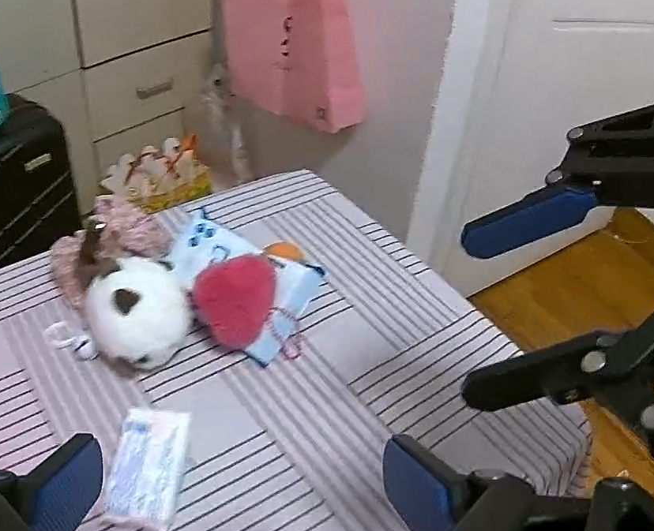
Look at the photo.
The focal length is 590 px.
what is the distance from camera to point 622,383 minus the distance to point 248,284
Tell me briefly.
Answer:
Just about -24.7 cm.
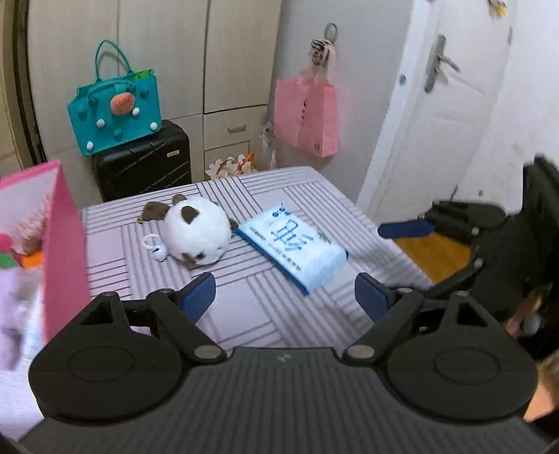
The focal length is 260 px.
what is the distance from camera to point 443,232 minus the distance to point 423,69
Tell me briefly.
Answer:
Just about -44.5 cm.
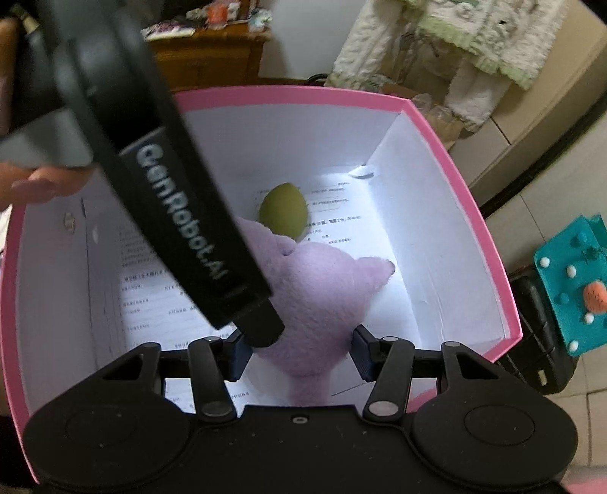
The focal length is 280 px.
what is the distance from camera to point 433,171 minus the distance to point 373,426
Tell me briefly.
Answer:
Just about 14.4 cm.
